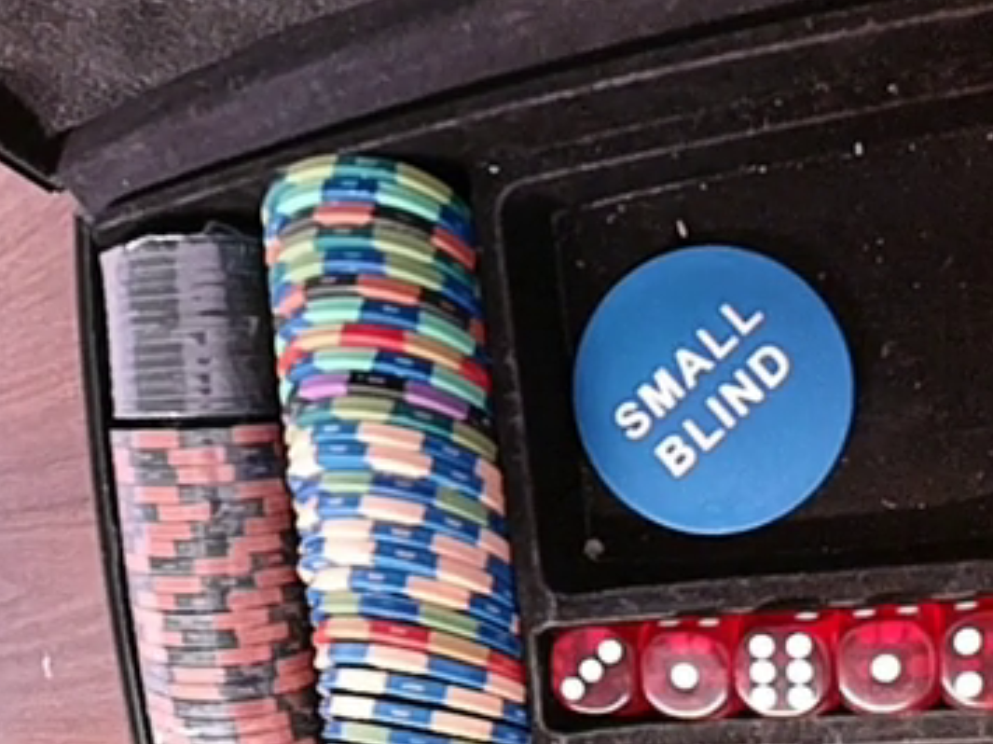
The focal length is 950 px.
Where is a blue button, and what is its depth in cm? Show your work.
Position in the image: (714, 373)
Endpoints: (713, 247), (713, 532)
Span in the image = 532 - 247 = 285 px
Actual span ≈ 4.7 cm
Distance = focal length * actual span / span in the image = 950 * 4.7 / 285 = 15.7 cm
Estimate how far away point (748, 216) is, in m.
0.156
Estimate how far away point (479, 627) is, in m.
0.149
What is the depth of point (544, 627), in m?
0.152
